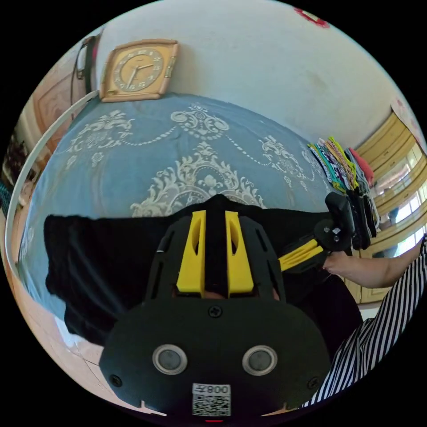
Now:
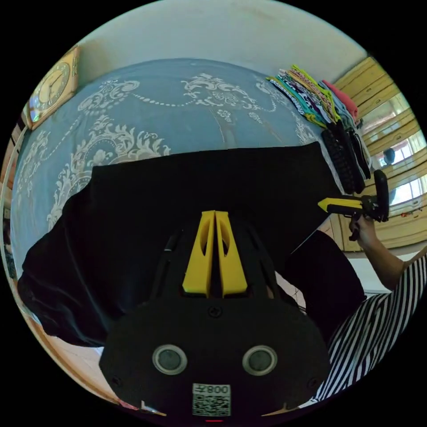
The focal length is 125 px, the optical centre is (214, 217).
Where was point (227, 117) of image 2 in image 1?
[289, 183]
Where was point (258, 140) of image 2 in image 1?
[305, 205]
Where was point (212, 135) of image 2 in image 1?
[283, 197]
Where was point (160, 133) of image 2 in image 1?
[255, 184]
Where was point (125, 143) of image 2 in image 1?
[232, 180]
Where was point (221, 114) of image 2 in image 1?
[286, 180]
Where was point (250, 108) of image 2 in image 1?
[300, 177]
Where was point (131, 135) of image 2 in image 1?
[236, 176]
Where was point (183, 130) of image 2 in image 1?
[268, 188]
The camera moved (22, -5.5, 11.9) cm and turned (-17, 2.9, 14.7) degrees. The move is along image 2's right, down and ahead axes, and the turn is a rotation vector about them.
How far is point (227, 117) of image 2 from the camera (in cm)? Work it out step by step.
Match in image 1: (289, 183)
Lens distortion: too large to triangulate
Depth ≈ 34.1 cm
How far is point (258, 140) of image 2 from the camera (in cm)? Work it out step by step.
Match in image 1: (305, 205)
Lens distortion: too large to triangulate
Depth ≈ 35.9 cm
